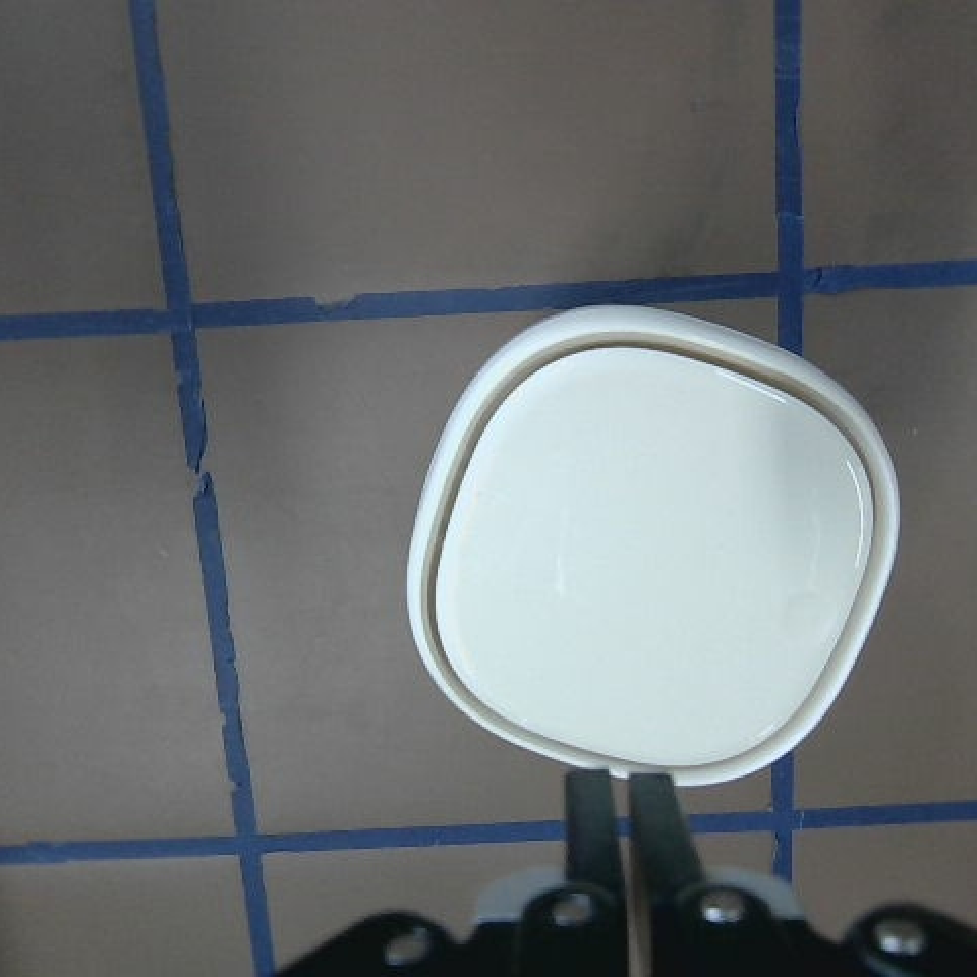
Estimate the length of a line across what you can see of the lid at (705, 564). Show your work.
Real span ≈ 12.9 cm
Opposite edges: (431, 473), (871, 620)
Apparent span = √((871 − 431)² + (620 − 473)²) = 464 px
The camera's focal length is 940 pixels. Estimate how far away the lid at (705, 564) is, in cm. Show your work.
Distance = focal length × real span / apparent span = 940 × 12.9 / 464 = 26.1 cm
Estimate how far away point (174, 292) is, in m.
0.373
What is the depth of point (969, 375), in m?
0.383
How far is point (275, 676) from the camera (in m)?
0.413
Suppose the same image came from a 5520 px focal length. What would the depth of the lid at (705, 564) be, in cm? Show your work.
Distance = focal length × real span / apparent span = 5520 × 12.9 / 464 = 153.5 cm
